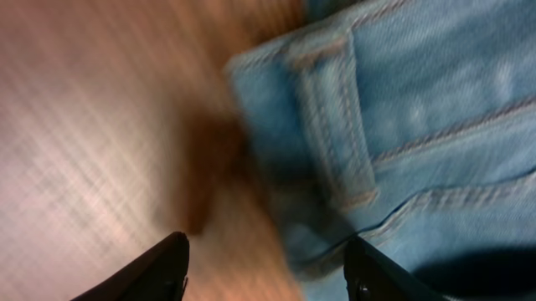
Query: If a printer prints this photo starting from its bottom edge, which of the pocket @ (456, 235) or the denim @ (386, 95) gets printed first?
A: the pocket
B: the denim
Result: A: the pocket
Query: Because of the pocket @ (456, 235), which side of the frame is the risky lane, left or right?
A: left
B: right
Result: B: right
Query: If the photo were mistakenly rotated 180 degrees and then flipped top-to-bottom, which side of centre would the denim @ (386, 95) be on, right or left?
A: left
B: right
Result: A: left
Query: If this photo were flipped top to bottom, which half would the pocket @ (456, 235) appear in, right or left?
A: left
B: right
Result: B: right
